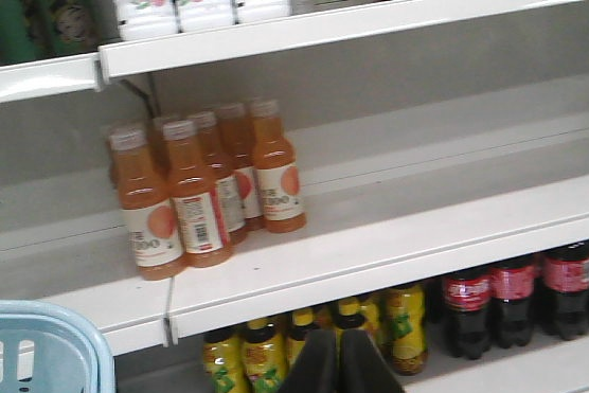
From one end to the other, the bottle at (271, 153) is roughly 198 millimeters.
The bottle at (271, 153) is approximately 58 millimeters in width.
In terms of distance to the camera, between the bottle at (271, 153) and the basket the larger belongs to the bottle.
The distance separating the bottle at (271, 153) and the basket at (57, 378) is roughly 501 millimeters.
